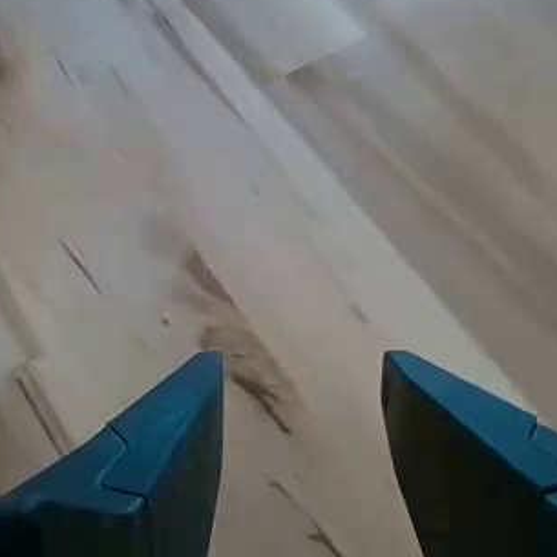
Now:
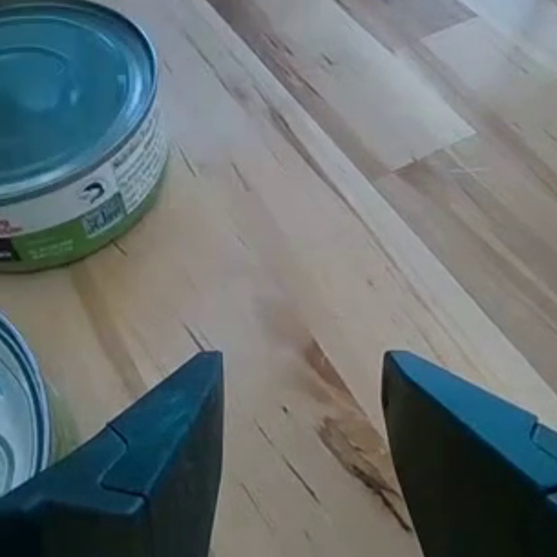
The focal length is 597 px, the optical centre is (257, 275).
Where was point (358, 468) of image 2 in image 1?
[238, 374]
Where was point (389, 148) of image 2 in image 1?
[281, 53]
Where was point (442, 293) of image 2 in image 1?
[329, 200]
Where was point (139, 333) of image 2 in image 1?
[12, 250]
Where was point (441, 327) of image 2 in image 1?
[326, 234]
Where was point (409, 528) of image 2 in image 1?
[289, 430]
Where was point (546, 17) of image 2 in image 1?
out of view
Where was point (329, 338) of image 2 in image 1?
[213, 249]
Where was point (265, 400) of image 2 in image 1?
[145, 314]
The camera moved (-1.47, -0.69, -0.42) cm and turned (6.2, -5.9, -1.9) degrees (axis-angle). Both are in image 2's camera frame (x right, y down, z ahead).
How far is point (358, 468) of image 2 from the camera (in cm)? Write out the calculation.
Match in image 1: (238, 374)
Lens distortion: small
Without the rotation = (238, 374) rotated by (-6.2, 5.9, 1.9) degrees = (295, 442)
Shift in x = 295 − 358 = -63 px
Pixels from centre = 295 − 257 = 38 px
Depth = (focal length × move right − pixels from centre × move ahead) ÷ shift = (597 × (-1.47) − 38 × (-0.42)) ÷ (-63) = (-877.59 − (-15.96)) ÷ (-63) = -861.63 ÷ (-63) = 13.7 cm
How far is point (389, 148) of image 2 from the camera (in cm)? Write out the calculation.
Match in image 1: (281, 53)
Lens distortion: small
Without the rotation = (281, 53) rotated by (-6.2, 5.9, 1.9) degrees = (347, 124)
Shift in x = 347 − 389 = -42 px
Pixels from centre = 347 − 257 = 90 px
Depth = (focal length × move right − pixels from centre × move ahead) ÷ shift = (597 × (-1.47) − 90 × (-0.42)) ÷ (-42) = (-877.59 − (-37.8)) ÷ (-42) = -839.79 ÷ (-42) = 20.0 cm
